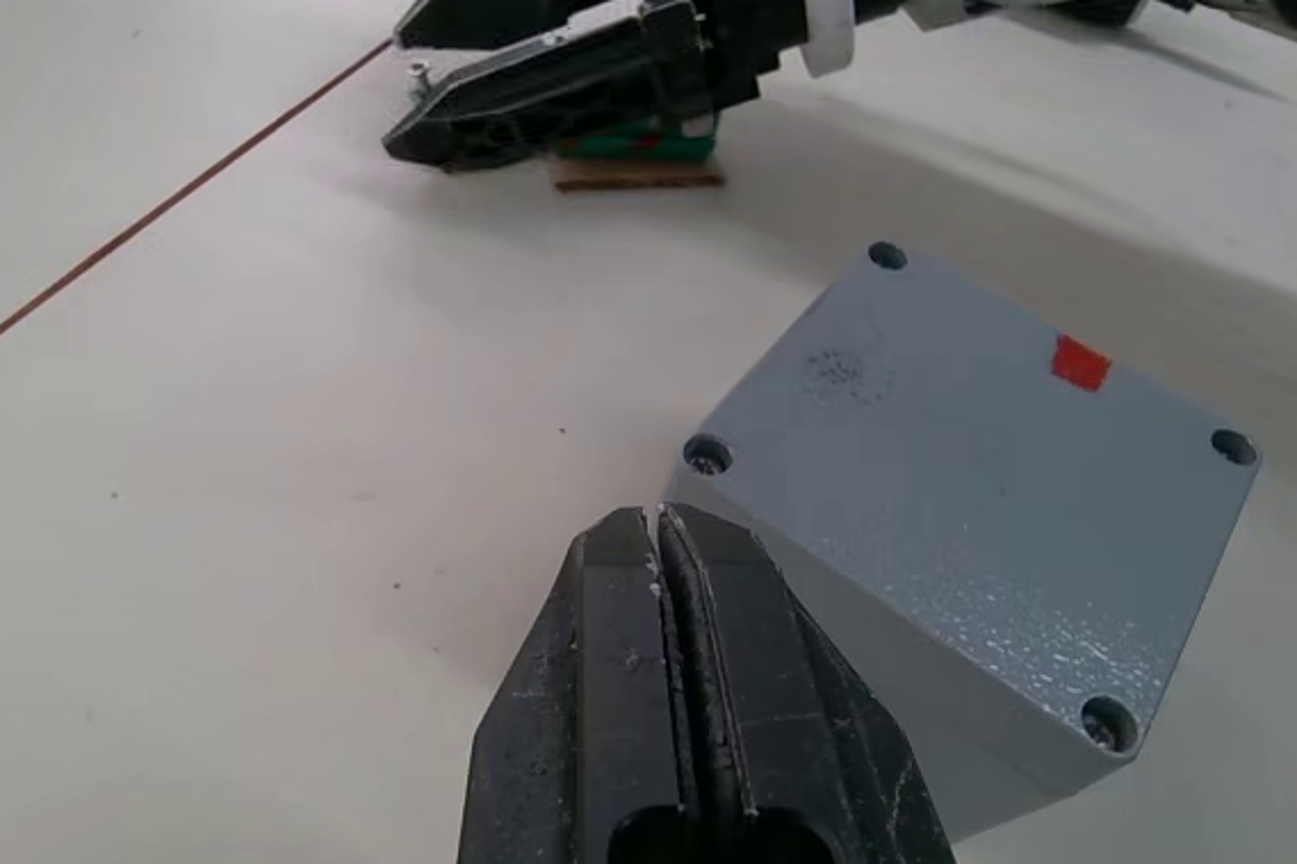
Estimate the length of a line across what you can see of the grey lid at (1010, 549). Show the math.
Real size ≈ 8.0 cm
Endpoints: (790, 329), (1161, 700)
Size in the image = √((1161 - 790)² + (700 - 329)²) = 525 px
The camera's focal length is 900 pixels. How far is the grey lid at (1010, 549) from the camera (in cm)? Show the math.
Depth = focal length · real size / size in the image = 900 · 8.0 / 525 = 13.7 cm
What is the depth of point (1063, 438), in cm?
15.0
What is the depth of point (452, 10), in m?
0.239
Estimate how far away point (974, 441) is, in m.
0.148
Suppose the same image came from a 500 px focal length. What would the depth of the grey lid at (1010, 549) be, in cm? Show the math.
Depth = focal length · real size / size in the image = 500 · 8.0 / 525 = 7.6 cm
